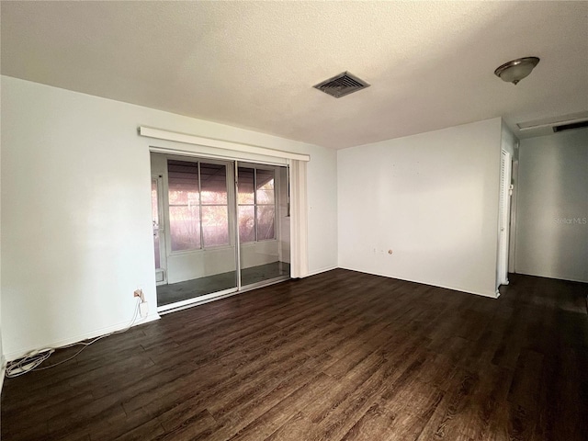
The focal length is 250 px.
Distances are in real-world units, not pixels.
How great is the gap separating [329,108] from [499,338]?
10.2 ft

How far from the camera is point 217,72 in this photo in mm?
2178

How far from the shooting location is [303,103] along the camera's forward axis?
2877 millimetres

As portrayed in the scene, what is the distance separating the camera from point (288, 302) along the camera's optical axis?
3600mm

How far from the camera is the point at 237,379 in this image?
1.98 meters

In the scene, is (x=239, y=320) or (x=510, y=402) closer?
(x=510, y=402)

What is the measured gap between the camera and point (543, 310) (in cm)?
318

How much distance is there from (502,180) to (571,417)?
10.2ft

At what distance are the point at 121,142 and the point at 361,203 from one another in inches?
162

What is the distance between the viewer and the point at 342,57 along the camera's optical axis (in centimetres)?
197

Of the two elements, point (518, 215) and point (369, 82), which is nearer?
point (369, 82)

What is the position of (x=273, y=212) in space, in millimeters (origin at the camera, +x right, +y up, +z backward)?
(-468, 177, -5613)

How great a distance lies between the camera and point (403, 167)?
4.50 metres

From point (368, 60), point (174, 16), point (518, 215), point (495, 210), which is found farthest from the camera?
point (518, 215)

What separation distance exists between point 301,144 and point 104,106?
303cm

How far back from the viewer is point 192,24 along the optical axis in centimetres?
162

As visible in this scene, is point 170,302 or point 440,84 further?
point 170,302

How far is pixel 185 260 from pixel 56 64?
3424 mm

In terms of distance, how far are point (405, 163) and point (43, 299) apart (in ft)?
17.1

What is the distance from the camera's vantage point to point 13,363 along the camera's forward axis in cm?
220

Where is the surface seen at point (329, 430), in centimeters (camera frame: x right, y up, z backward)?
(22, -128, -151)

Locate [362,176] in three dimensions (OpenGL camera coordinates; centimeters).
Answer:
(141, 90, -511)

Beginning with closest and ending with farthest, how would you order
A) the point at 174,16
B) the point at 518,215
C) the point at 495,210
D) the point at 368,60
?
1. the point at 174,16
2. the point at 368,60
3. the point at 495,210
4. the point at 518,215
